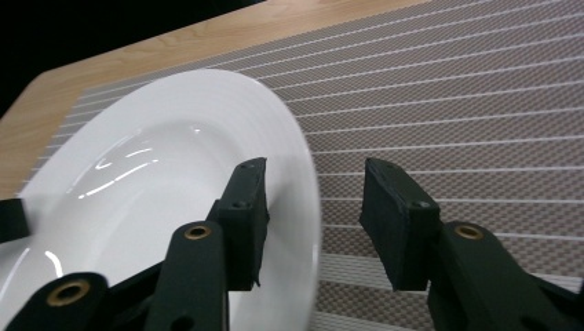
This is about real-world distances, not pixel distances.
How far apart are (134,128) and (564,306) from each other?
0.669 feet

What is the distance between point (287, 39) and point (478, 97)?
0.450 feet

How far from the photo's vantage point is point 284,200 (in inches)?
3.81

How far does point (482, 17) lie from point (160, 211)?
0.205 metres

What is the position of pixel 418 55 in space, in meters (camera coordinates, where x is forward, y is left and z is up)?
(0.160, -0.068, 0.059)

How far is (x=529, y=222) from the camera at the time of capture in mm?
103

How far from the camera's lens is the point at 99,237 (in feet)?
0.601

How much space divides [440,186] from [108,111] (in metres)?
0.203

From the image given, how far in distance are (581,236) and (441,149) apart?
0.053 meters

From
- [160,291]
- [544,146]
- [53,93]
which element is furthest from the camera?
[53,93]

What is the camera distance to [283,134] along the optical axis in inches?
4.81

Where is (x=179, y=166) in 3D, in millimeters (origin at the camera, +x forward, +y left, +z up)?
(177, 66, -1)

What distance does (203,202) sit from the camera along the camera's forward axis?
6.33 inches

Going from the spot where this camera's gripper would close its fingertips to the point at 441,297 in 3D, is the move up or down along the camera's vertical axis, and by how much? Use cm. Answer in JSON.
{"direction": "down", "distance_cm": 2.3}

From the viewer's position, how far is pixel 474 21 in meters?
0.156

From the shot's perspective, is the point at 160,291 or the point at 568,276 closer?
the point at 160,291

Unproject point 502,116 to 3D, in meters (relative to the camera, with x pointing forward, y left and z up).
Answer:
(0.125, -0.089, 0.020)

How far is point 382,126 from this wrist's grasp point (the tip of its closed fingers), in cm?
5.7

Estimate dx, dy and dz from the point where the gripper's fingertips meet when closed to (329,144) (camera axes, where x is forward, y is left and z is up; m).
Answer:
(0.044, -0.011, 0.018)

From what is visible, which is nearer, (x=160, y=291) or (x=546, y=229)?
(x=160, y=291)

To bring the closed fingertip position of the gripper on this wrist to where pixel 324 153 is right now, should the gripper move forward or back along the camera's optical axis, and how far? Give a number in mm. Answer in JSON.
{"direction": "forward", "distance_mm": 42}

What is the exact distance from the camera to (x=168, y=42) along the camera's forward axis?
12.09 inches

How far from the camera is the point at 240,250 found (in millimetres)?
74

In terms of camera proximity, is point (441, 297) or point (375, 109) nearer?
point (441, 297)

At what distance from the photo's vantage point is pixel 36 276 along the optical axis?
0.169 m

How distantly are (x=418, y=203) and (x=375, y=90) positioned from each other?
104 mm

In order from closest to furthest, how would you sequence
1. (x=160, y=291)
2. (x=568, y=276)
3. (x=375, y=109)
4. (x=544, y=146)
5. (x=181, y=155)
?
(x=160, y=291)
(x=568, y=276)
(x=544, y=146)
(x=375, y=109)
(x=181, y=155)
